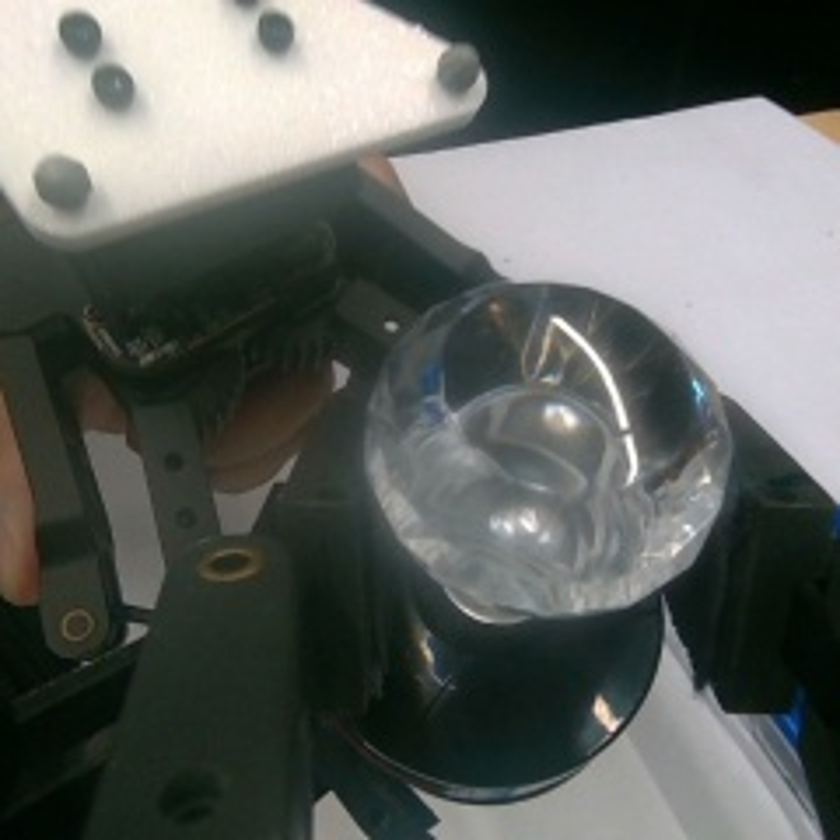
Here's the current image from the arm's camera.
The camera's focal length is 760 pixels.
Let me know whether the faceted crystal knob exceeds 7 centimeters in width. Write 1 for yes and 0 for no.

0

